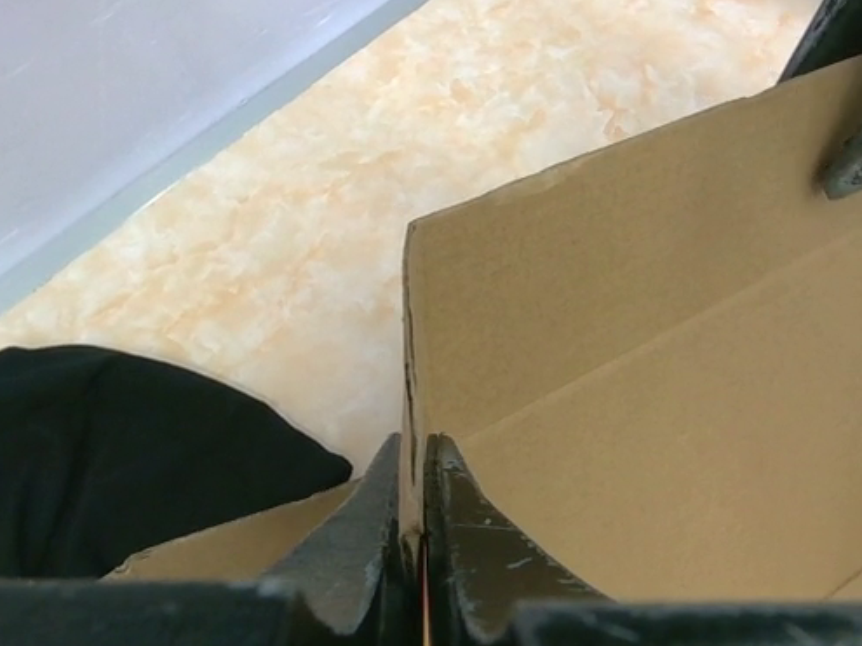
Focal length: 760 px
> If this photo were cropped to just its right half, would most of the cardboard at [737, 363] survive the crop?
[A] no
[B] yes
B
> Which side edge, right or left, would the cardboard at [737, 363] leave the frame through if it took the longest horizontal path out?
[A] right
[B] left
B
